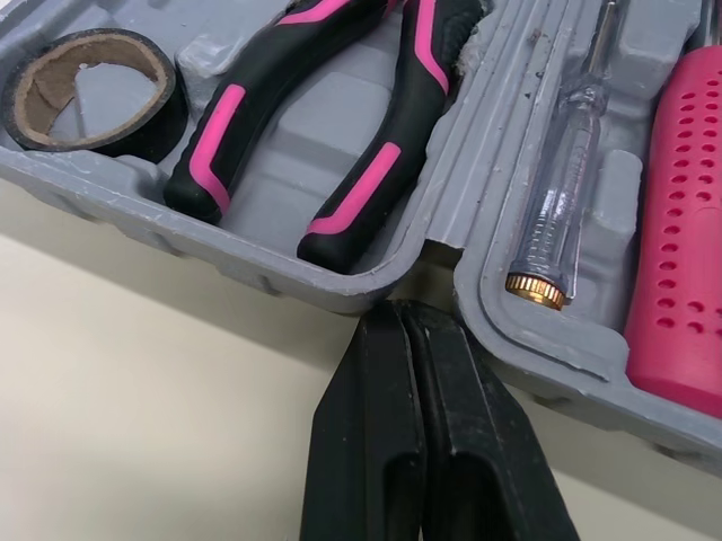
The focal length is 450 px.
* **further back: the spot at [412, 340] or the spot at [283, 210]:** spot at [283, 210]
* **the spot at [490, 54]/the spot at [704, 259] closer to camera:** spot at [704, 259]
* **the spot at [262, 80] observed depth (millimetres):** 107
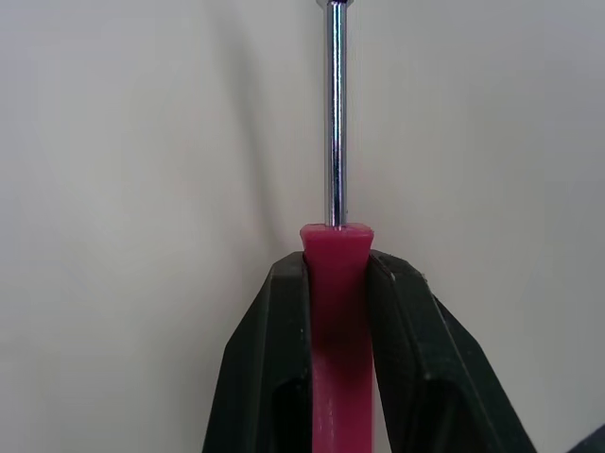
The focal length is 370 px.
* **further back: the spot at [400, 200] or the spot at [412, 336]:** spot at [400, 200]
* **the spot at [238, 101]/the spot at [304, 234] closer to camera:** spot at [304, 234]
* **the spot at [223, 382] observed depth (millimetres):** 61
